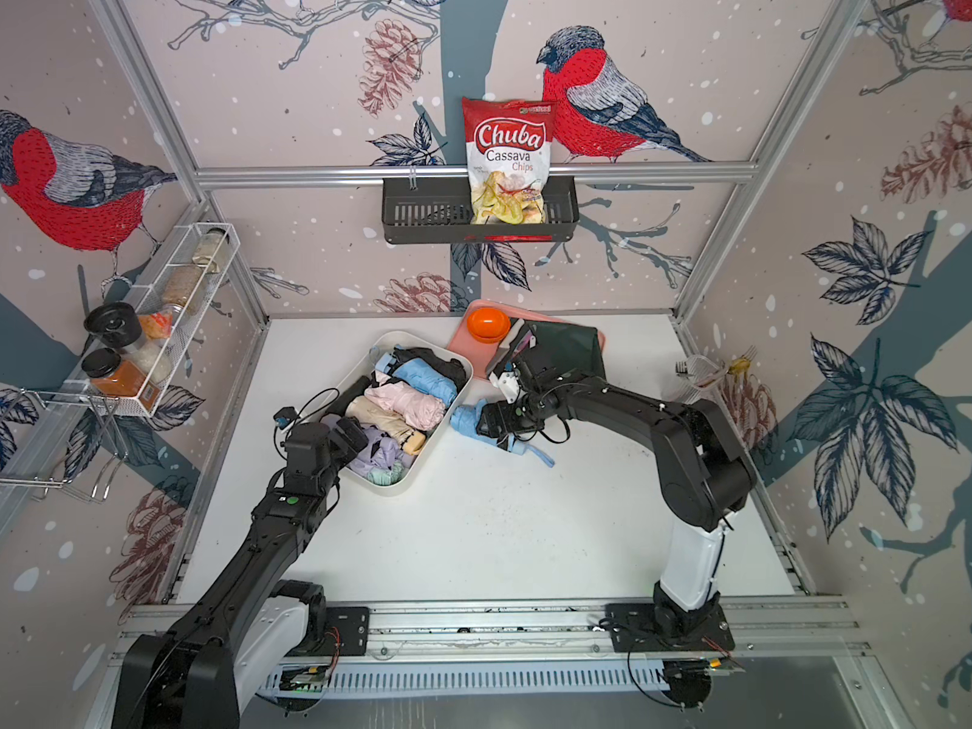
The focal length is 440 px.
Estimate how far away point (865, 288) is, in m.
0.719
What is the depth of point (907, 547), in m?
0.666
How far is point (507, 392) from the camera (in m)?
0.881
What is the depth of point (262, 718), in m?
0.683
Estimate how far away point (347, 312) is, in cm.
127.2
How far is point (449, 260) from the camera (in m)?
1.159
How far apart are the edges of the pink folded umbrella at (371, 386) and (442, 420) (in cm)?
17.0
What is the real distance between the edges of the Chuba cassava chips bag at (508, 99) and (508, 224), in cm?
23.0
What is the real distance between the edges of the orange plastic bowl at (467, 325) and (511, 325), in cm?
11.4
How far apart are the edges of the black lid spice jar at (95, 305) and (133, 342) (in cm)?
7.7
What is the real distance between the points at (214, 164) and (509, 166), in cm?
62.2
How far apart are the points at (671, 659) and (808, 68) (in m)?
1.048
